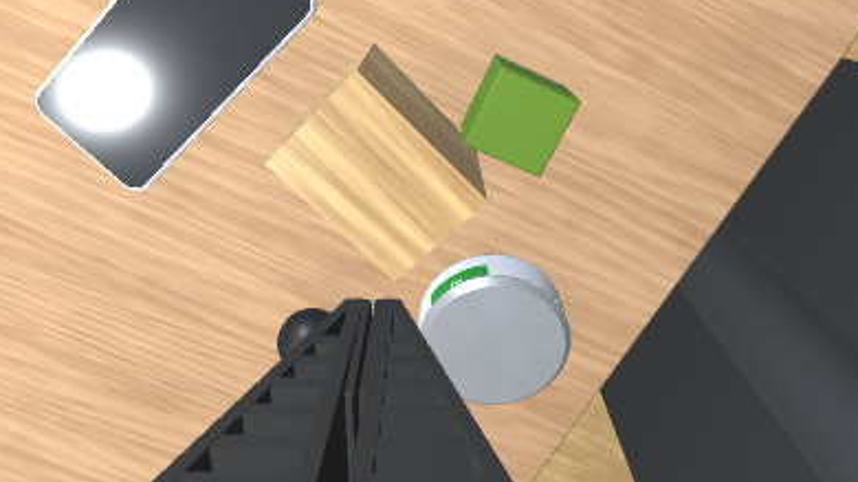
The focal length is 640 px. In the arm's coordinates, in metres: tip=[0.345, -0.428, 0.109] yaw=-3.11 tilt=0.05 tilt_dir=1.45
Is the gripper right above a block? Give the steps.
Block: pixel (381, 166)
Where the gripper would land: (405, 129)
Gap right in the image ≈ -0.011 m
Gap up in the image ≈ -0.016 m
Image right, in the arm's axes = (cos(yaw), sin(yaw)) = (cos(-3.11), sin(-3.11)) = (-1.000, -0.032)
Image up, in the arm's axes = (-sin(yaw), cos(yaw)) = (0.032, -1.000)
Move = gap right × image right + gap up × image up = -0.011 × (-1.000, -0.032) + (-0.016) × (0.032, -1.000) = (0.010, 0.016) m
Goal = tip + move = (0.345, -0.428) + (0.010, 0.016) = (0.355, -0.412) m
Length of the move = √(0.010² + 0.016²) = 0.019 m
Lined up (within 0.02 m)? 0.019 < 0.02, so yes
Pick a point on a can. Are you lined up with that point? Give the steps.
Can: pixel (496, 329)
Where the gripper would land: (405, 129)
Gap right in the image ≈ 0.045 m
Gap up in the image ≈ -0.123 m
Image right, in the arm's axes = (cos(yaw), sin(yaw)) = (cos(-3.11), sin(-3.11)) = (-1.000, -0.032)
Image up, in the arm's axes = (-sin(yaw), cos(yaw)) = (0.032, -1.000)
Move = gap right × image right + gap up × image up = 0.045 × (-1.000, -0.032) + (-0.123) × (0.032, -1.000) = (-0.049, 0.122) m
Goal = tip + move = (0.345, -0.428) + (-0.049, 0.122) = (0.296, -0.306) m
Length of the move = √((-0.049)² + 0.122²) = 0.131 m
Lined up (within 0.02 m)? 0.131 ≥ 0.02, so no
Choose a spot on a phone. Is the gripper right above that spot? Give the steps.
Phone: pixel (177, 42)
Where the gripper would land: (405, 129)
Gap right in the image ≈ -0.118 m
Gap up in the image ≈ 0.027 m
Image right, in the arm's axes = (cos(yaw), sin(yaw)) = (cos(-3.11), sin(-3.11)) = (-1.000, -0.032)
Image up, in the arm's axes = (-sin(yaw), cos(yaw)) = (0.032, -1.000)
Move = gap right × image right + gap up × image up = -0.118 × (-1.000, -0.032) + 0.027 × (0.032, -1.000) = (0.119, -0.023) m
Goal = tip + move = (0.345, -0.428) + (0.119, -0.023) = (0.464, -0.451) m
Length of the move = √(0.119² + (-0.023)²) = 0.121 m
Lined up (within 0.02 m)? 0.121 ≥ 0.02, so no
